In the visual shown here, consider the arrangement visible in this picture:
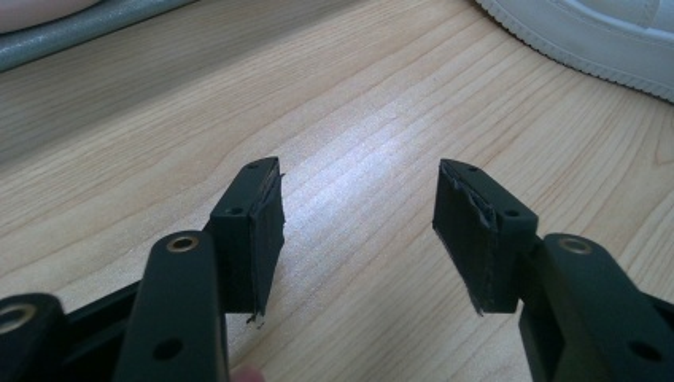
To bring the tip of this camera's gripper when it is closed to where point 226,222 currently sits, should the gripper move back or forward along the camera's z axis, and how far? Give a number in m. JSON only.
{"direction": "back", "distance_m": 0.037}

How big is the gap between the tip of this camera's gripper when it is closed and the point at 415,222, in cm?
4.6

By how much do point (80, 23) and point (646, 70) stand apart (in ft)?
0.893

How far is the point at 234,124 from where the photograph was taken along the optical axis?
0.478 feet

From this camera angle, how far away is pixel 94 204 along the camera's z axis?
4.82 inches

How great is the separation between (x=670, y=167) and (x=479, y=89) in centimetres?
10.6

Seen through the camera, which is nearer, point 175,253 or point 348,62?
point 175,253

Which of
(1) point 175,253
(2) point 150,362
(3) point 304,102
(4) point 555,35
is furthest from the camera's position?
(4) point 555,35

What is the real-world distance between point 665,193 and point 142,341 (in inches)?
8.88

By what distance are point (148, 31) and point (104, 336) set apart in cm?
14.7

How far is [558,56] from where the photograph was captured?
195 millimetres

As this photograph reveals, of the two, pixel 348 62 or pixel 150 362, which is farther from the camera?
pixel 348 62

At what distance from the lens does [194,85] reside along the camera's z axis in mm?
151

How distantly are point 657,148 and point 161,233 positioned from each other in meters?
0.243

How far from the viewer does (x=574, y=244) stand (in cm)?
7.2

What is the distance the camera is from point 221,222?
0.071m

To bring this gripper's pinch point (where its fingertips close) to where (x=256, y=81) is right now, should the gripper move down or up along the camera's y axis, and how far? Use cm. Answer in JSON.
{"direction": "up", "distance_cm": 4.5}

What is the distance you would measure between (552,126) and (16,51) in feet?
0.795

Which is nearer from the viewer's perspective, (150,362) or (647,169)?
(150,362)

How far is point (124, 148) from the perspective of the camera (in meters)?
0.133

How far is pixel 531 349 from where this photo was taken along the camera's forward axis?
0.071 meters

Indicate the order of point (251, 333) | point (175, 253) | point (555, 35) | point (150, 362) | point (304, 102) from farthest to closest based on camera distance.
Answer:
point (555, 35)
point (304, 102)
point (251, 333)
point (175, 253)
point (150, 362)

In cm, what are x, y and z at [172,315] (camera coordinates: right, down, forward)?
(-2.5, 1.9, 5.1)

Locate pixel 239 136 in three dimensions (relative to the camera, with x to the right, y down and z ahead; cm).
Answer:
(-4.1, -2.3, 14.4)

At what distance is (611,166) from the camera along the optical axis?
0.561ft

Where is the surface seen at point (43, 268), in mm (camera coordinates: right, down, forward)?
(-96, 25, 112)

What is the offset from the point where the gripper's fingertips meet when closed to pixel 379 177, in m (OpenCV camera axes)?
(0.013, -0.001, 0.039)
